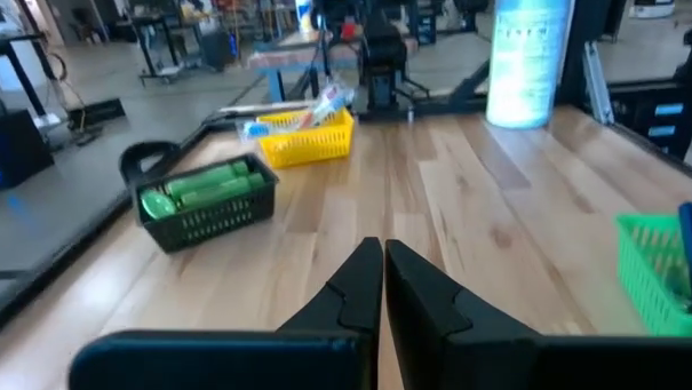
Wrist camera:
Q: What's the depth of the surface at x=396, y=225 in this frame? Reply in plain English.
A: In this image, the depth of the surface at x=396, y=225 is roughly 42.1 cm.
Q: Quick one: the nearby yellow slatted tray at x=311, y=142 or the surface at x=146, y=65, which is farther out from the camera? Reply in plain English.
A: Of the surface at x=146, y=65 and the nearby yellow slatted tray at x=311, y=142, the one with the larger depth is the surface at x=146, y=65.
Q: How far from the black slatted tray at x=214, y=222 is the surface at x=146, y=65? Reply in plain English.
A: Measured in 3D, the distance from the surface at x=146, y=65 to the black slatted tray at x=214, y=222 is 592.7 cm.
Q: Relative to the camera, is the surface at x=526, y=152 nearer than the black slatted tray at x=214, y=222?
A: no
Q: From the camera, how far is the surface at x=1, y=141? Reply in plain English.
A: The distance from the camera to the surface at x=1, y=141 is 277.0 cm.
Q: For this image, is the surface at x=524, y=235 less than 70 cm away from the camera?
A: yes
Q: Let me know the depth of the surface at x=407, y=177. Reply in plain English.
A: The distance from the camera to the surface at x=407, y=177 comes out to 52.0 cm.
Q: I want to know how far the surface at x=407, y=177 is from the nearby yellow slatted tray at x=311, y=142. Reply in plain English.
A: A string stretched from the surface at x=407, y=177 to the nearby yellow slatted tray at x=311, y=142 would measure 15.9 cm.
